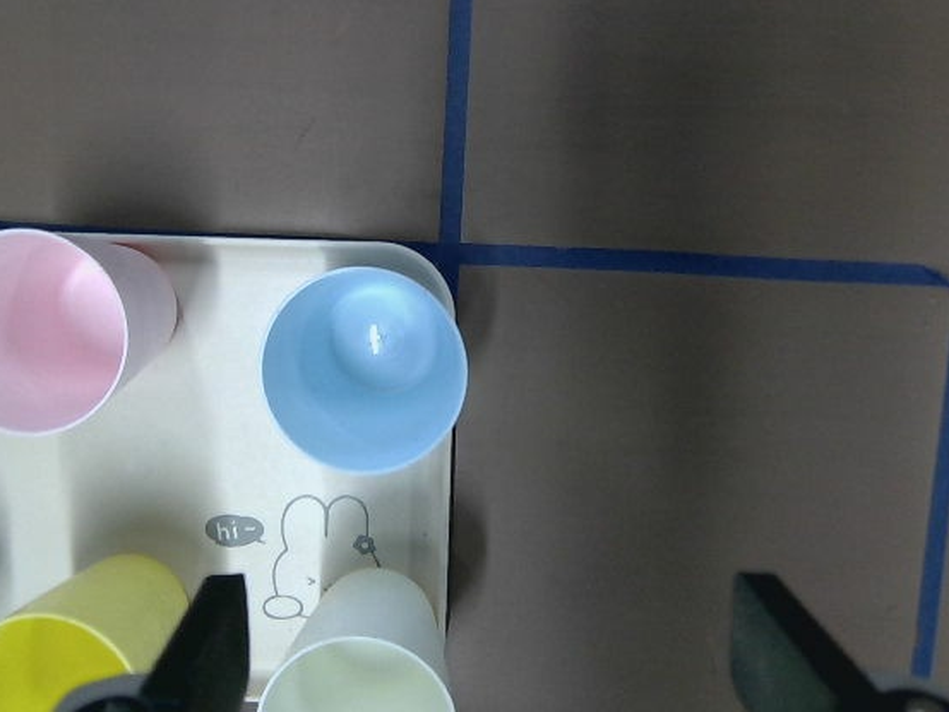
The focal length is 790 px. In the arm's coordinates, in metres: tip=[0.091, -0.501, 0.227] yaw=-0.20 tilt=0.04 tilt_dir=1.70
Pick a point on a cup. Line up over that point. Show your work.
Cup: pixel (45, 322)
Going straight down, the gripper lands at: (472, 390)
Error right in the picture ≈ -0.188 m
Error up in the picture ≈ 0.038 m
Picture right, in the arm's axes = (cos(yaw), sin(yaw)) = (cos(-0.20), sin(-0.20)) = (0.980, -0.199)
Picture up, in the arm's axes = (-sin(yaw), cos(yaw)) = (0.199, 0.980)
Move = error right · picture right + error up · picture up = -0.188 · (0.980, -0.199) + 0.038 · (0.199, 0.980) = (-0.177, 0.075) m
Goal = tip + move = (0.091, -0.501) + (-0.177, 0.075) = (-0.086, -0.426) m
Length of the move = √((-0.177)² + 0.075²) = 0.192 m
Lined up to begin with (within 0.02 m)? 0.192 ≥ 0.02, so no
